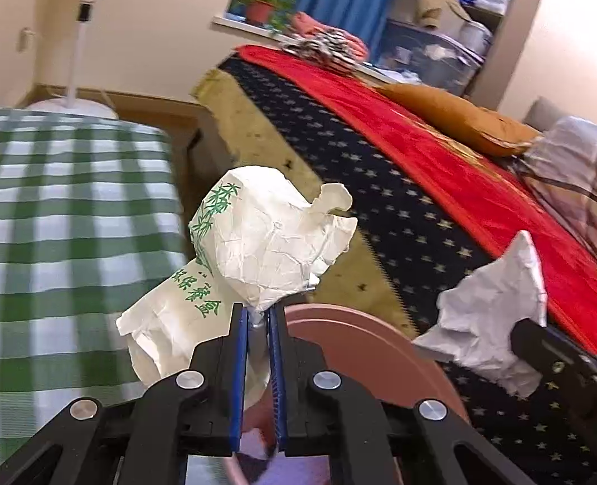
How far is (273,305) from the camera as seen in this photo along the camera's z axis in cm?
11.9

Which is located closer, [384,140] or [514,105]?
[384,140]

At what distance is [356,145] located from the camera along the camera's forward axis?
1.515ft

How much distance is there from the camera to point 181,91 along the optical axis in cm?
138.3

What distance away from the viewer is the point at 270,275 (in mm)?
126

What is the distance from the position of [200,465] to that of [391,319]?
27.9 cm

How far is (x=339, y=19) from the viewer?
6.489 feet

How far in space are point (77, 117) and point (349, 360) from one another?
48.5 cm

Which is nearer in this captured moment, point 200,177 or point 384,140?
point 384,140

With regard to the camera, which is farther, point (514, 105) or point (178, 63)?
point (514, 105)

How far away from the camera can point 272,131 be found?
65.4cm

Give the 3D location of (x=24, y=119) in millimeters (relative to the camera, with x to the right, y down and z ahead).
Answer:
(-380, -172, 346)

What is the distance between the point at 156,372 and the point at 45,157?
34.5 centimetres

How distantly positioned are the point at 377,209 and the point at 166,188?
0.823ft

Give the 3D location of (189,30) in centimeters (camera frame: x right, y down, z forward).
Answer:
(-44.3, -90.1, 120.5)

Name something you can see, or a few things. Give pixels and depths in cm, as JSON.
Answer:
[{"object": "crumpled paper bag", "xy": [254, 255], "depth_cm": 13.3}]

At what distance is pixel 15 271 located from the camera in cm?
19.9

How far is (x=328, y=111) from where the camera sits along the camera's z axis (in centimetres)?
53.0
